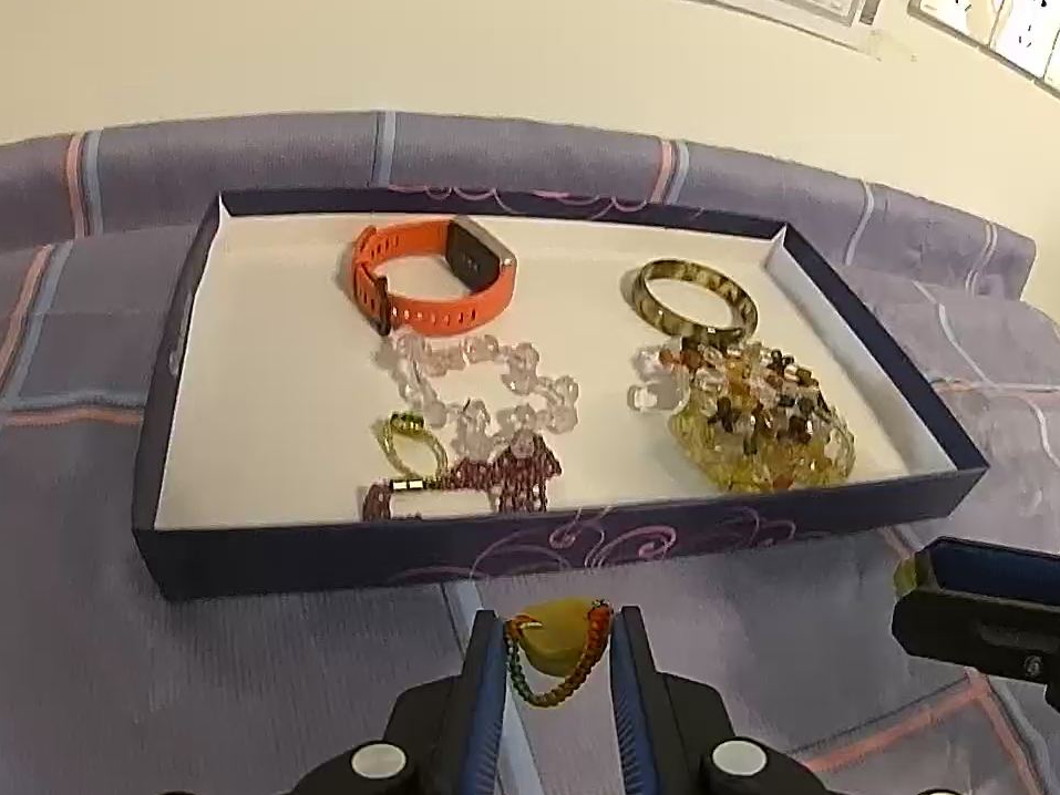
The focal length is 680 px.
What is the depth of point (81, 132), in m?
0.266
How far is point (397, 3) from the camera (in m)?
0.287
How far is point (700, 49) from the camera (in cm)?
34.7
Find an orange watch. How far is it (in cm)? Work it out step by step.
Location: (470, 251)
Opposite edges: (349, 285), (516, 270)
Size in pixels = √((516 - 349)² + (285 - 270)²) = 168 px
Real size ≈ 6.6 cm
Depth = focal length · real size / size in pixels = 680 · 6.6 / 168 = 26.7 cm
